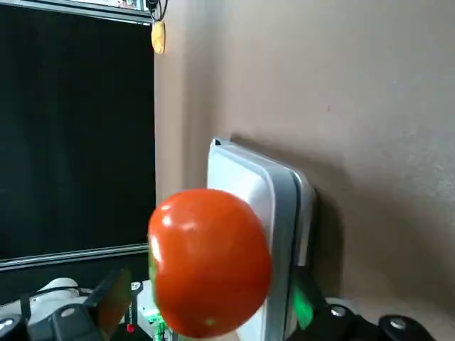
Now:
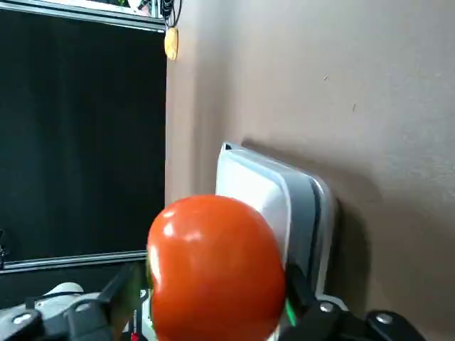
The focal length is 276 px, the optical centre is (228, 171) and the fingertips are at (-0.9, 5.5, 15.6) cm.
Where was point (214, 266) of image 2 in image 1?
[208, 252]
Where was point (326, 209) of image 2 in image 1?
[306, 198]
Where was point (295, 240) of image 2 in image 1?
[279, 228]
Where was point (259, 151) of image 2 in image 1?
[246, 146]
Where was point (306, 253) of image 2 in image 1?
[289, 240]
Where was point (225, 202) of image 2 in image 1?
[216, 194]
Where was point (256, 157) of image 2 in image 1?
[243, 152]
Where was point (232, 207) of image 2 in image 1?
[222, 199]
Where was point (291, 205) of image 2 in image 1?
[275, 196]
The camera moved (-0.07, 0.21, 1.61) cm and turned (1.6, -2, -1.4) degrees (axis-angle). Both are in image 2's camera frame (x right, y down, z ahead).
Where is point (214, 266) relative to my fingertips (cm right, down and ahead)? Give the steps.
In image 1: (208, 252)
Lens distortion: small
Corrected for the turn = (208, 252) rotated by (-1.6, 2, 1.4) degrees = (215, 260)
Disparity in y = 260 - 266 = -6 px, too small to triangulate
Depth ≈ 11.5 cm
Right of the camera = (x - centre x) · depth / focal length = (214 - 228) · 11.5 / 276 = -0.6 cm
Down from the camera = (y - centre y) · depth / focal length = (266 - 171) · 11.5 / 276 = 4.0 cm
From the fingertips = (right, down, depth) - fingertips = (-0.6, 4.0, 11.5) - (-0.9, 5.5, 15.6) = (0.3, -1.5, -4.1) cm
Would the fingertips close on that exact spot? no
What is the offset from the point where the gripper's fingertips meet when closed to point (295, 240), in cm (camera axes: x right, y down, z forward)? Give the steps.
In image 1: (279, 228)
Lens distortion: small
Corrected for the turn = (279, 228) rotated by (-1.6, 2, 1.4) degrees = (288, 238)
Disparity in x = 288 - 295 = -7 px, too small to triangulate
Depth ≈ 14.1 cm
Right of the camera = (x - centre x) · depth / focal length = (295 - 228) · 14.1 / 276 = 3.4 cm
Down from the camera = (y - centre y) · depth / focal length = (240 - 171) · 14.1 / 276 = 3.5 cm
From the fingertips = (right, down, depth) - fingertips = (3.4, 3.5, 14.1) - (-0.9, 5.5, 15.6) = (4.3, -2.0, -1.5) cm
Would the fingertips close on that exact spot? no
